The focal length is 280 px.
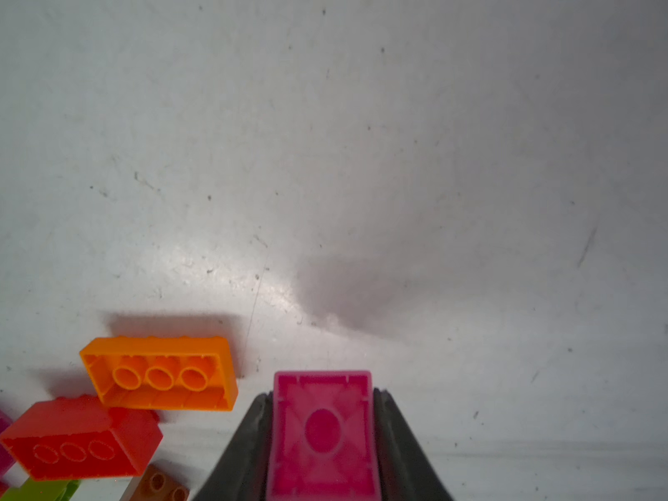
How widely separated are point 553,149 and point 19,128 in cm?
19.1

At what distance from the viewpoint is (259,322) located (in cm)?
12.6

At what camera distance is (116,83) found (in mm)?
93

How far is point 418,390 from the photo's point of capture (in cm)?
13.7

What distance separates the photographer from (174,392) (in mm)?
130

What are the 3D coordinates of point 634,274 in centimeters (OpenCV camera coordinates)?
(11.6, 0.9, 11.4)

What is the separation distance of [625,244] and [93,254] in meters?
0.212

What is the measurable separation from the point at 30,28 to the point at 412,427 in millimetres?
215

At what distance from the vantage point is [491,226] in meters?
0.108

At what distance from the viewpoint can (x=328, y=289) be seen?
0.391ft

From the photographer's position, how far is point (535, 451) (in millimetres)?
148

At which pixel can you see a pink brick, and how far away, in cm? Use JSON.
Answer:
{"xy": [321, 434], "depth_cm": 8.3}

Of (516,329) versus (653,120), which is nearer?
(653,120)

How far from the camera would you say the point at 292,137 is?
0.099 meters

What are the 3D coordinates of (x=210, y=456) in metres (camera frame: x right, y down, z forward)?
(-0.072, 0.111, 0.159)

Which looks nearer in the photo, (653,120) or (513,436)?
(653,120)

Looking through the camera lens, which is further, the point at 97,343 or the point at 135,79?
the point at 97,343

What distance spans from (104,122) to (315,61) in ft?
0.257
